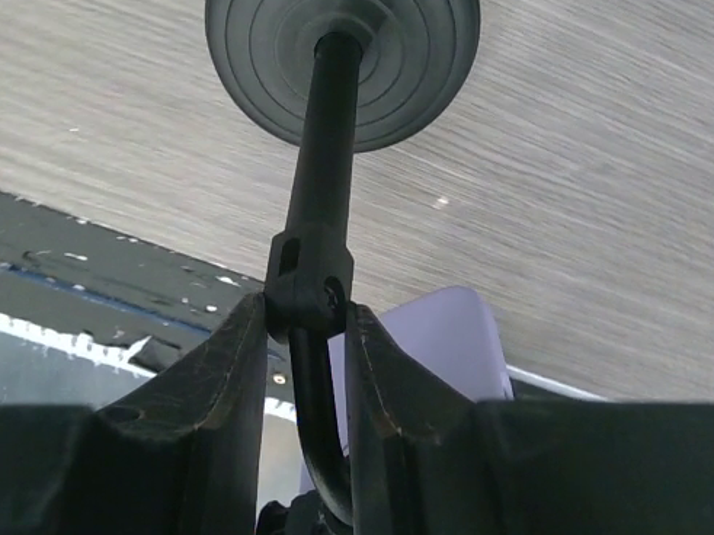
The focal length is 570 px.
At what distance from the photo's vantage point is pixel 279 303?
13.8 cm

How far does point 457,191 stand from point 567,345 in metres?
0.14

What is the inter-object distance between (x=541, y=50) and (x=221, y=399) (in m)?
0.23

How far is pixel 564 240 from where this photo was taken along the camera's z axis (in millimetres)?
318

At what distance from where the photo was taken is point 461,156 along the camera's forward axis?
284 millimetres

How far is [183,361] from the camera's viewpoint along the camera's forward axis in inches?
3.82

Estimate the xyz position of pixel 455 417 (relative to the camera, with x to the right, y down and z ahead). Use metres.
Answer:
(0.013, 0.019, 0.075)

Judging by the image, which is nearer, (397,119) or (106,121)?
(397,119)

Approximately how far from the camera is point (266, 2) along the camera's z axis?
220mm

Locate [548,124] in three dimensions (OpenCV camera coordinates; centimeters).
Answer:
(9.0, -6.8, 27.2)

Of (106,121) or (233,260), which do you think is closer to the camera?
(106,121)

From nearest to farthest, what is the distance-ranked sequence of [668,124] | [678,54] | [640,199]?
[678,54] < [668,124] < [640,199]

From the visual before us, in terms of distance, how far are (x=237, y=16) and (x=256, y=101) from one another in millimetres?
37

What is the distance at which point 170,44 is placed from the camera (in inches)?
9.77

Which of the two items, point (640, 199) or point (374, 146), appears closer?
point (374, 146)

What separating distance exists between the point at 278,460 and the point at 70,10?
0.37 m

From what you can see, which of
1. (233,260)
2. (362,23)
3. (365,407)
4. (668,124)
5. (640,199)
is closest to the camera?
(365,407)

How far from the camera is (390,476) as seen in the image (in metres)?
0.06

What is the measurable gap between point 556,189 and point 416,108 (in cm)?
9.4

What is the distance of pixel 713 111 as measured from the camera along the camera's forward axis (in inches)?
10.47

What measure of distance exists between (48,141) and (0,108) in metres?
0.03

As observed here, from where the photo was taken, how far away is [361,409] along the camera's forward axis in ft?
0.31

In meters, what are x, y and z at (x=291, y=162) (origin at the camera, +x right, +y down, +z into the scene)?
(-0.034, -0.054, 0.288)
